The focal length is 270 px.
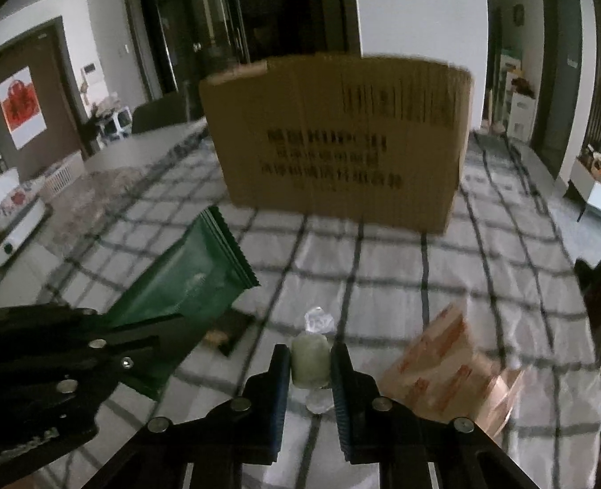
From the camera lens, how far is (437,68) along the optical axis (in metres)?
0.139

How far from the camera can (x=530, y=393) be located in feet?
0.370

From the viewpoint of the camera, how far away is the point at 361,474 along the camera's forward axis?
0.106m

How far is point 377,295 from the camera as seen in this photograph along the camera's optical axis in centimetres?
19.7

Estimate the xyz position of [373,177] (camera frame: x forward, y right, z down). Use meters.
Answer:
(0.220, 0.060, -0.057)

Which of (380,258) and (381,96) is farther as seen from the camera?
(380,258)

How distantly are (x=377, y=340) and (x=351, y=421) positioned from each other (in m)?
0.111

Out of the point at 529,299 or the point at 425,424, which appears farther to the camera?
the point at 529,299

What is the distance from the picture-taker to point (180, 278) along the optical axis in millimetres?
118

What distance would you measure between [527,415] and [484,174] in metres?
0.324

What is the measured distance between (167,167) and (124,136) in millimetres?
1891

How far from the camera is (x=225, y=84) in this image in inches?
8.02

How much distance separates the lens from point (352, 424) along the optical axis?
0.212 ft

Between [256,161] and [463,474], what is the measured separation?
0.265m

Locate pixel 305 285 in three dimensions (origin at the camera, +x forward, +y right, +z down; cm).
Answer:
(21.3, 0.4, 3.2)

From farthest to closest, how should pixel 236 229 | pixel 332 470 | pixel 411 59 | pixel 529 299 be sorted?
pixel 236 229 → pixel 529 299 → pixel 411 59 → pixel 332 470

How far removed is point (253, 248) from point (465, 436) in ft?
0.748

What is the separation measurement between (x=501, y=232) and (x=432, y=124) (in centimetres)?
14.7

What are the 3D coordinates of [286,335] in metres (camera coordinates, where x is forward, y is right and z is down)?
(0.182, -0.010, 0.062)

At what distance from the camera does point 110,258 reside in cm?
28.7

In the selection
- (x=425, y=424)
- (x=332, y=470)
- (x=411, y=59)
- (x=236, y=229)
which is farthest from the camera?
(x=236, y=229)

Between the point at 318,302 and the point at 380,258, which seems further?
the point at 380,258

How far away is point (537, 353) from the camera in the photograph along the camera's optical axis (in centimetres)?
13.1
